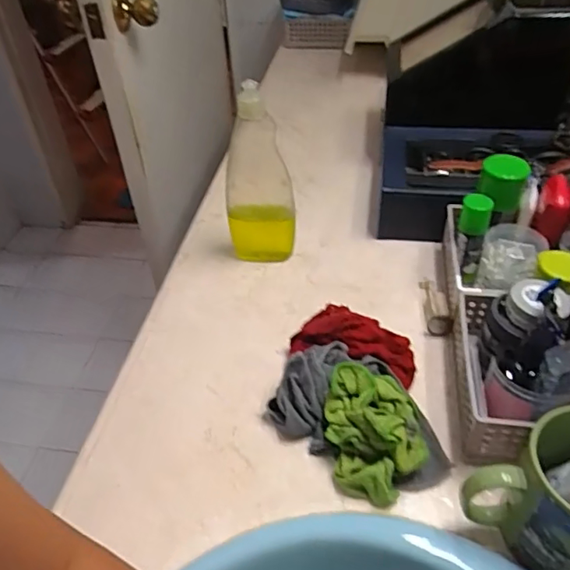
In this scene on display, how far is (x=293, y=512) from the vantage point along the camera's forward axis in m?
0.486

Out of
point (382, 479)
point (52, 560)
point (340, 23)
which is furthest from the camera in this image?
point (340, 23)

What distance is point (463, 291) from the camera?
59.1 centimetres

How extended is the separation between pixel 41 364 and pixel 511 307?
1659mm

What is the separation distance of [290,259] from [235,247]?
8.2cm

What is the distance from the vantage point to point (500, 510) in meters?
0.450

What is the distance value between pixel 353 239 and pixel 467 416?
0.353 meters

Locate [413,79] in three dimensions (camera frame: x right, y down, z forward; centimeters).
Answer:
(21.7, -34.7, 91.2)

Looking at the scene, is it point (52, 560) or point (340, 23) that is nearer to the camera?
point (52, 560)

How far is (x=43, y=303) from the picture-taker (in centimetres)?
201.3

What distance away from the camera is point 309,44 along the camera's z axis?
4.673 feet

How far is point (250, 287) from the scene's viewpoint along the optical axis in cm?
71.4

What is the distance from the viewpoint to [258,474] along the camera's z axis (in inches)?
20.07

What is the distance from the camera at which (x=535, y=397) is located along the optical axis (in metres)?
0.457

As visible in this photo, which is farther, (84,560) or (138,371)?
(138,371)

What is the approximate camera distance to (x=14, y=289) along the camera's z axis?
2.051m

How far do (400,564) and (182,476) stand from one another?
0.214 m

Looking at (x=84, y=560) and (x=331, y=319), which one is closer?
(x=84, y=560)

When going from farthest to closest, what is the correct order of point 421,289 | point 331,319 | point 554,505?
1. point 421,289
2. point 331,319
3. point 554,505

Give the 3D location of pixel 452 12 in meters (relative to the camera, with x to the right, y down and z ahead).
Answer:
(0.291, -0.473, 0.937)

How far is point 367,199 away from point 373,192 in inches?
0.73

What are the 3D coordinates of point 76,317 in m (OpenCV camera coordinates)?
(-0.766, 0.119, 1.984)

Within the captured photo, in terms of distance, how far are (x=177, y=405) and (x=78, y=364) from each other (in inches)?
54.04
